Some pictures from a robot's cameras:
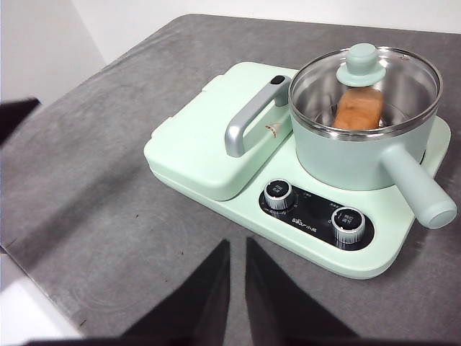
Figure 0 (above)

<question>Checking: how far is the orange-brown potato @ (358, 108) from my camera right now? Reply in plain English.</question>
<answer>About 346 mm.</answer>
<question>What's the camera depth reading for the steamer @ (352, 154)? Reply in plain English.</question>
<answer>334 mm from the camera.</answer>
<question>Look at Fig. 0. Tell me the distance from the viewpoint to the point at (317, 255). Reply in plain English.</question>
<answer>The camera is 338 mm from the point at (317, 255).</answer>
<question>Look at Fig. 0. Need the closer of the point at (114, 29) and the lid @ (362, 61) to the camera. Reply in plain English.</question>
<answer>Closer: the lid @ (362, 61)</answer>
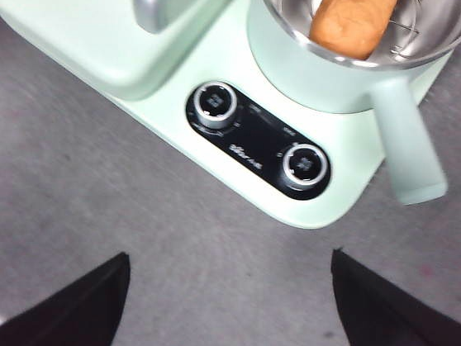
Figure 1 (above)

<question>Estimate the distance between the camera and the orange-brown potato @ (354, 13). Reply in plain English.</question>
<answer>It's 240 mm away.</answer>
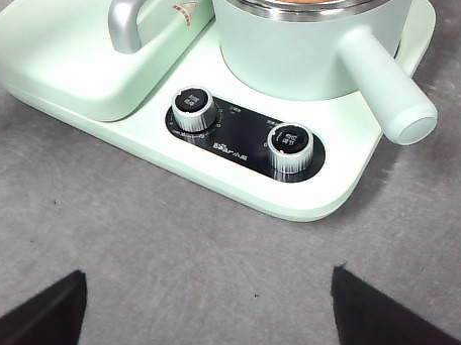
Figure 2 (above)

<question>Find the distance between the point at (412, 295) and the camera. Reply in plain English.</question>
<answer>Roughly 335 mm.</answer>
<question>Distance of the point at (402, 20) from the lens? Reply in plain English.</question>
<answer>Maybe 342 mm.</answer>
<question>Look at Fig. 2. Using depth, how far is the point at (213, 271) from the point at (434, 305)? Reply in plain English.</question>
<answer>approx 160 mm</answer>
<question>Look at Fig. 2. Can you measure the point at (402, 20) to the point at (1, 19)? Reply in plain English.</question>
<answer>The distance is about 351 mm.</answer>
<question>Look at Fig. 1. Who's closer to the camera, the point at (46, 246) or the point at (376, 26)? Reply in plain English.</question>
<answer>The closer one is the point at (376, 26).</answer>
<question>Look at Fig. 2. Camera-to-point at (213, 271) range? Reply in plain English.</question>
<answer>It's roughly 359 mm from the lens.</answer>
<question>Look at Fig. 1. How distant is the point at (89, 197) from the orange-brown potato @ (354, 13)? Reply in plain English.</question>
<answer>The distance is about 269 mm.</answer>
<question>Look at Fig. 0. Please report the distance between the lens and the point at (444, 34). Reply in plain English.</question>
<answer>643 mm or so.</answer>
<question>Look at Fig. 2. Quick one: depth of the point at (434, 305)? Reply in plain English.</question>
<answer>I'd estimate 330 mm.</answer>
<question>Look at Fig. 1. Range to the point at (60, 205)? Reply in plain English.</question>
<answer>About 347 mm.</answer>
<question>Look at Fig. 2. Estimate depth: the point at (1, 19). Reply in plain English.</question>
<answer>Looks like 422 mm.</answer>
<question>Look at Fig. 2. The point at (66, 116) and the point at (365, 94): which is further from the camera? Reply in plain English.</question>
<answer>The point at (66, 116).</answer>
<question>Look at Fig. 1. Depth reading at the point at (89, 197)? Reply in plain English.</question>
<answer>The camera is 349 mm from the point at (89, 197).</answer>
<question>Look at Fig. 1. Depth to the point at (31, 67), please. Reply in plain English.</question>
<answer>375 mm or so.</answer>
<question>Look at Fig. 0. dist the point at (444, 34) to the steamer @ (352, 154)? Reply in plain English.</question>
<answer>Roughly 496 mm in a straight line.</answer>
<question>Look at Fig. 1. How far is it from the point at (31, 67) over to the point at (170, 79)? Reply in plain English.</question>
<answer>About 162 mm.</answer>
